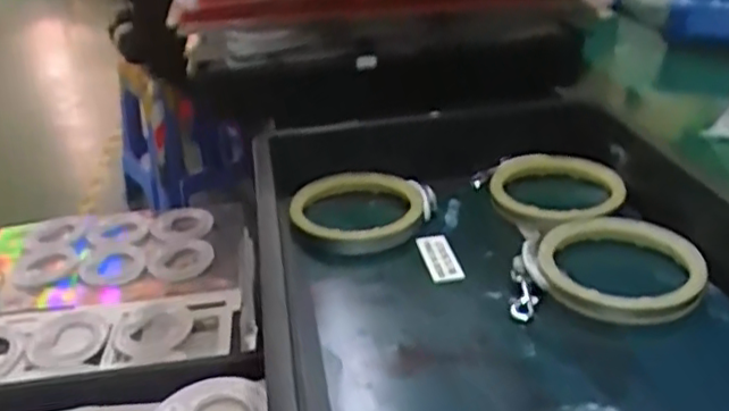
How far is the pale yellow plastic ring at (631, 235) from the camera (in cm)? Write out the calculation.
Edge pixels: (536, 257), (708, 282)
Actual span ≈ 13.8 cm
Apparent span = √((708 - 536)² + (282 - 257)²) = 174 px
Focal length ≈ 700 px
Distance = focal length · actual span / apparent span = 700 · 13.8 / 174 = 55.5 cm
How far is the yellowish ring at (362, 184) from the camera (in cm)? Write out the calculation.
Edge pixels: (288, 208), (434, 207)
Actual span ≈ 13.9 cm
Apparent span = √((434 - 288)² + (208 - 207)²) = 146 px
Distance = focal length · actual span / apparent span = 700 · 13.9 / 146 = 66.6 cm
